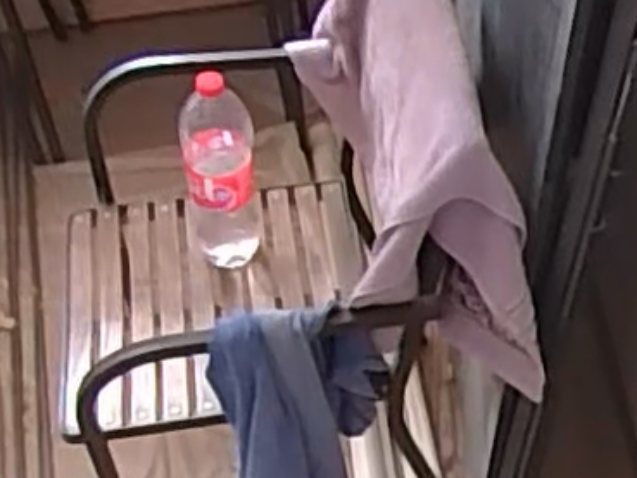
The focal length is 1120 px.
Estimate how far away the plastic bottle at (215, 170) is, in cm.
141.8
